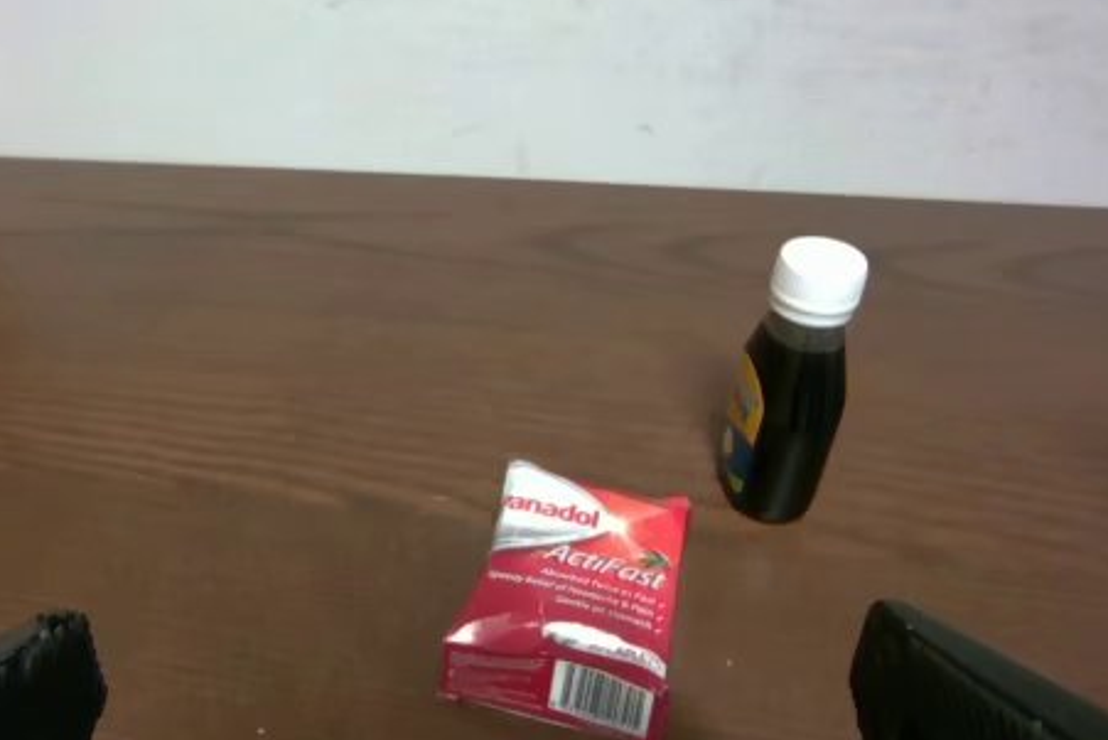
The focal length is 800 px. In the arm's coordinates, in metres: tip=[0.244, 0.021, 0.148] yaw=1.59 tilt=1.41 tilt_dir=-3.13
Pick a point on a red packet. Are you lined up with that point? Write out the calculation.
Red packet: pixel (568, 603)
Spot straight below the gripper: below the picture
Error right in the picture ≈ 0.035 m
Error up in the picture ≈ 0.102 m
Picture right, in the arm's axes = (cos(yaw), sin(yaw)) = (cos(1.59), sin(1.59)) = (-0.019, 1.000)
Picture up, in the arm's axes = (-sin(yaw), cos(yaw)) = (-1.000, -0.019)
Move = error right × picture right + error up × picture up = 0.035 × (-0.019, 1.000) + 0.102 × (-1.000, -0.019) = (-0.103, 0.033) m
New position = tip + move = (0.244, 0.021) + (-0.103, 0.033) = (0.141, 0.054) m
Distance to move = √((-0.103)² + 0.033²) = 0.108 m
Lined up (within 0.02 m)? 0.108 ≥ 0.02, so no
